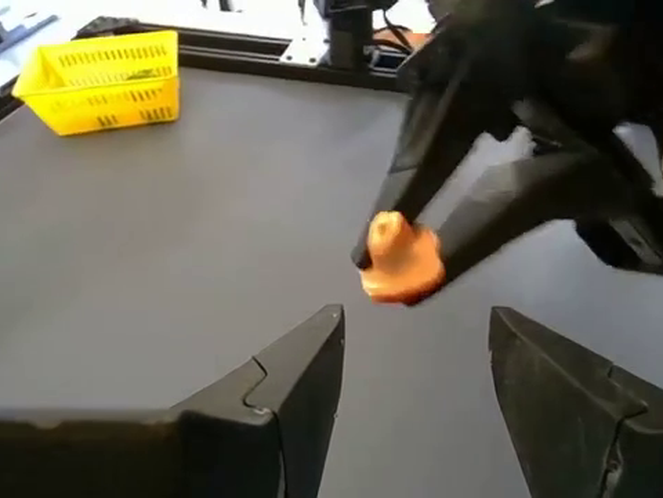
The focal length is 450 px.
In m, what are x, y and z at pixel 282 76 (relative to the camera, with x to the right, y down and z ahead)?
(-0.062, -0.223, 0.591)

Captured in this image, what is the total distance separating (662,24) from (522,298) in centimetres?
25.8

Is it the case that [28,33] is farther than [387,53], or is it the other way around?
[28,33]

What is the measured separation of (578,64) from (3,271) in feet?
1.446

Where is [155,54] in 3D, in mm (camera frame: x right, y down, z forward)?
(-211, -234, 561)

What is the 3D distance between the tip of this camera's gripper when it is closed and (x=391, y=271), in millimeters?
22

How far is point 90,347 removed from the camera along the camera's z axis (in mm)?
337

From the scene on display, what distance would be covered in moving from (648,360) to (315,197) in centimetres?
30.7

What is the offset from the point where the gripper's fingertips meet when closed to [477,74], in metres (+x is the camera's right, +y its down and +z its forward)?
(0.021, -0.070, 0.017)

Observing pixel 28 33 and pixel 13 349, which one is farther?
pixel 28 33

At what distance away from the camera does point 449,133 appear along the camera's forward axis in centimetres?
12.8

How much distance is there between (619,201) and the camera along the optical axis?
0.415 feet

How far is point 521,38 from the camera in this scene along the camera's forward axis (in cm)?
12.0

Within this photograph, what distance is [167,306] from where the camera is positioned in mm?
358

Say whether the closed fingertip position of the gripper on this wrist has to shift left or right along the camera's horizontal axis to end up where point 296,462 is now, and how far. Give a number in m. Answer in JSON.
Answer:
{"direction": "left", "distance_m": 0.026}

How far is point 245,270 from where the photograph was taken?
37.8 cm

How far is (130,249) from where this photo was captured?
0.401 meters

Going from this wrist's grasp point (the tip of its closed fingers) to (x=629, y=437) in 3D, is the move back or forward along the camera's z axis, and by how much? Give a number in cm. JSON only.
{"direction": "back", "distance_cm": 5.5}

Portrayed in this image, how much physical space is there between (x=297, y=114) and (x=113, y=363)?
13.20 inches

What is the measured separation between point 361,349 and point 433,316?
0.204ft

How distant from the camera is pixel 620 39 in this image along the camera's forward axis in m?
0.117

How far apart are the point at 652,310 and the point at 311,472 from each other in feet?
1.167

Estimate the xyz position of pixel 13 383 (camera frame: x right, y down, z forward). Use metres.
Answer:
(-0.216, 0.092, 0.322)

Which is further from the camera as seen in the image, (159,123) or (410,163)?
(159,123)

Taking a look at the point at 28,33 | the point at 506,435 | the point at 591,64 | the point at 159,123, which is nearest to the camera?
the point at 591,64

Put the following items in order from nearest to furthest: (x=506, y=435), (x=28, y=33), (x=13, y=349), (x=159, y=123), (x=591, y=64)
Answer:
(x=591, y=64) → (x=506, y=435) → (x=13, y=349) → (x=159, y=123) → (x=28, y=33)

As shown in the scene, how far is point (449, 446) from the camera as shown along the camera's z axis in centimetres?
27.3
